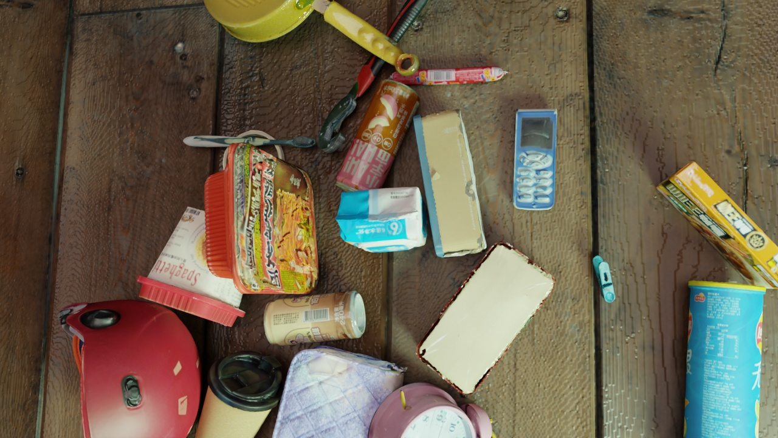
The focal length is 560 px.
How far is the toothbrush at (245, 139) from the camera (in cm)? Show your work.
Edge pixels: (182, 141), (315, 141)
True size parallel to the image plane ≈ 17.8 cm
Apparent size = 315 − 182 = 133 px
Distance from the camera = focal length × true size ÷ apparent size = 560 × 17.8 ÷ 133 = 74.9 cm
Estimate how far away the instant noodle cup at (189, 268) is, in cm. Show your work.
Edge pixels: (136, 278), (245, 314)
True size parallel to the image plane ≈ 14.5 cm
Apparent size = √((245 − 136)² + (314 − 278)²) = 115 px
Distance from the camera = focal length × true size ÷ apparent size = 560 × 14.5 ÷ 115 = 70.6 cm
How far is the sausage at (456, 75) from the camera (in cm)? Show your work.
Edge pixels: (390, 78), (507, 72)
True size parallel to the image plane ≈ 15.0 cm
Apparent size = √((507 − 390)² + (78 − 72)²) = 117 px
Distance from the camera = focal length × true size ÷ apparent size = 560 × 15.0 ÷ 117 = 71.8 cm
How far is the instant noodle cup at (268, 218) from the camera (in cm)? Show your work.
Edge pixels: (249, 143), (249, 293)
True size parallel to the image plane ≈ 17.7 cm
Apparent size = 293 − 143 = 150 px
Distance from the camera = focal length × true size ÷ apparent size = 560 × 17.7 ÷ 150 = 66.1 cm
